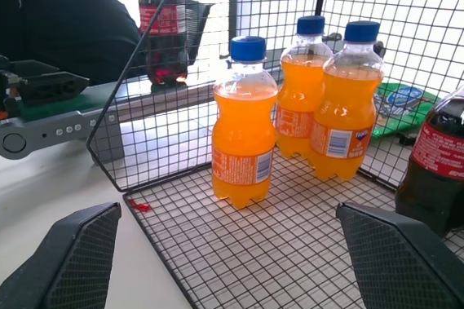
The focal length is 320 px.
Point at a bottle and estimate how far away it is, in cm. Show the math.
Pixel: (245, 94)
Endpoints: (241, 207), (247, 37)
Apparent size = sqrt((247 - 241)**2 + (207 - 37)**2) = 170 px
Physical size ~ 16.0 cm
Distance from the camera = focal length * physical size / apparent size = 320 * 16.0 / 170 = 30.1 cm
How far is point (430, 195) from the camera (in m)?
0.27
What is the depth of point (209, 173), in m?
0.40
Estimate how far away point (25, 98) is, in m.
0.34
